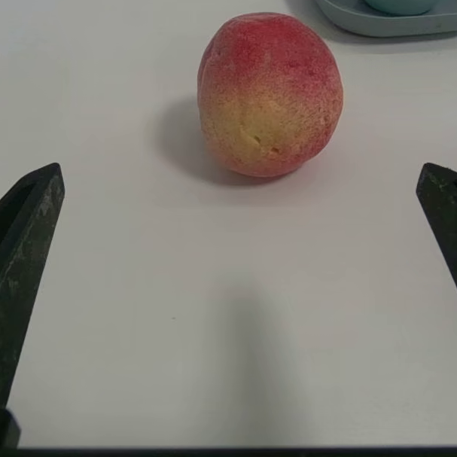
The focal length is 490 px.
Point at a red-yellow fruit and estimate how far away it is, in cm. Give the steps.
Pixel: (269, 81)
Edges: (269, 13), (269, 176)
Apparent span = 176 − 13 = 163 px
True span ≈ 7.4 cm
Depth = focal length × true span / apparent span = 490 × 7.4 / 163 = 22.2 cm
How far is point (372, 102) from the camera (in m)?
0.291
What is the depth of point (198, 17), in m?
0.374
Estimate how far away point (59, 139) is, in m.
0.276
